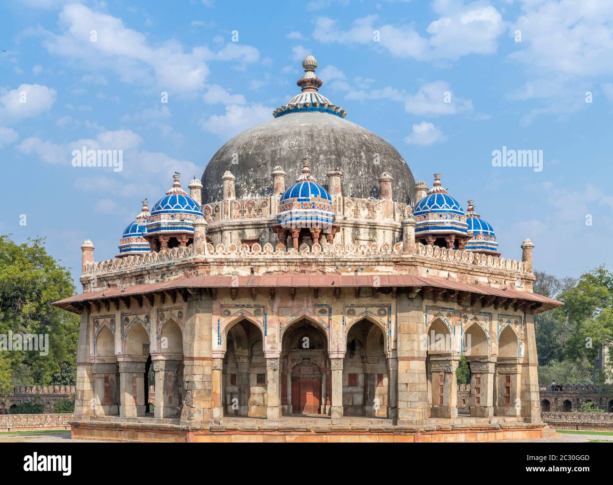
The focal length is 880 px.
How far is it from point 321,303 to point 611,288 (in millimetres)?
30786

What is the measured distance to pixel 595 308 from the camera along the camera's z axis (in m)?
51.9

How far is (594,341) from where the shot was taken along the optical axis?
49781mm

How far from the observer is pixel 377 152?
115 feet

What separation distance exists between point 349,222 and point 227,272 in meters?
5.95

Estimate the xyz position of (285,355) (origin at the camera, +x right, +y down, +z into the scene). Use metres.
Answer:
(-0.74, 3.97, 30.92)

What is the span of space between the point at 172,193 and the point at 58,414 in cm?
1560

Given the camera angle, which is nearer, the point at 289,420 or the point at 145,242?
the point at 289,420

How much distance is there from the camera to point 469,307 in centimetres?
3047

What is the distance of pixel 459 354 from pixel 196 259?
9429 millimetres

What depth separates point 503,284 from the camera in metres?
32.5

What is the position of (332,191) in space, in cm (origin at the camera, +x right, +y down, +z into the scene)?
(97, -189, 3256)

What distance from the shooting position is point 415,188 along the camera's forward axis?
35.4 meters

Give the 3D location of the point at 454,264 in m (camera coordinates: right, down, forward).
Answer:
(5.05, 0.75, 29.97)

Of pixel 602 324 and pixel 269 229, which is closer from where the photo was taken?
pixel 269 229

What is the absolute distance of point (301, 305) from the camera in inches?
1110

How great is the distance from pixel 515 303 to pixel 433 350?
4.54 metres

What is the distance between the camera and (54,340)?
1934 inches

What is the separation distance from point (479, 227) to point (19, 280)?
25601mm
